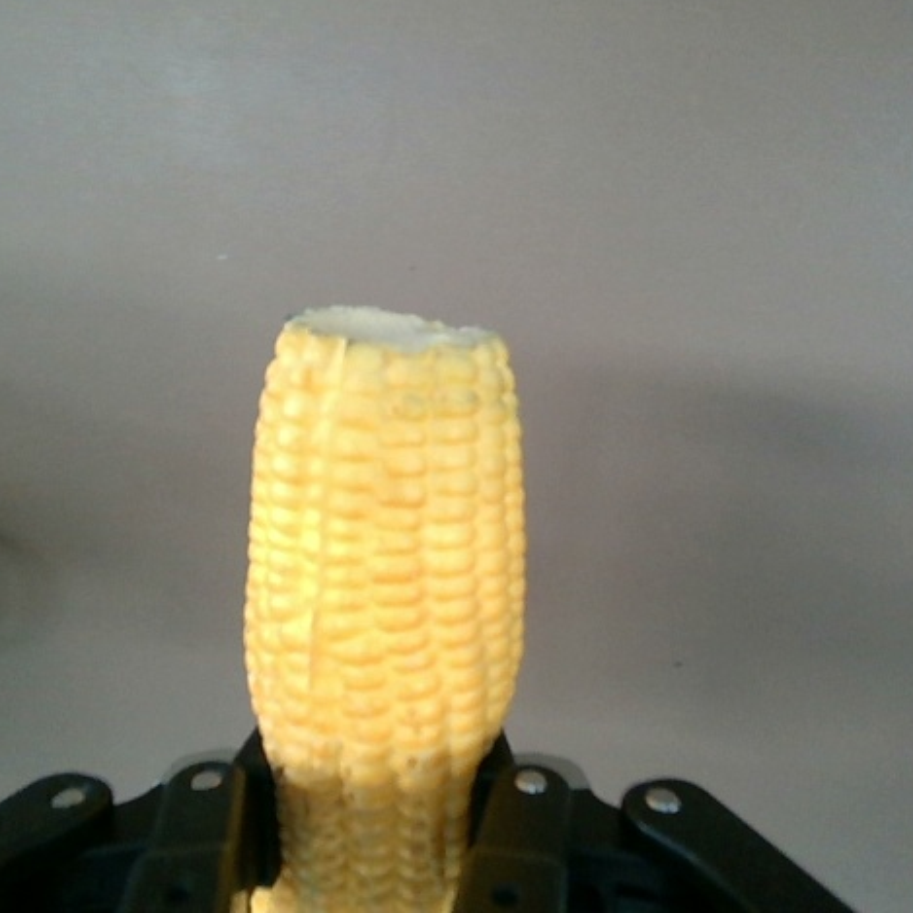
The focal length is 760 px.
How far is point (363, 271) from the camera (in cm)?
32.2
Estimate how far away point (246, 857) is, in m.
0.12
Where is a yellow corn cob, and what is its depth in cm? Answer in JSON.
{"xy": [386, 495], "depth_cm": 10.7}
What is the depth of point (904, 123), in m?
0.29
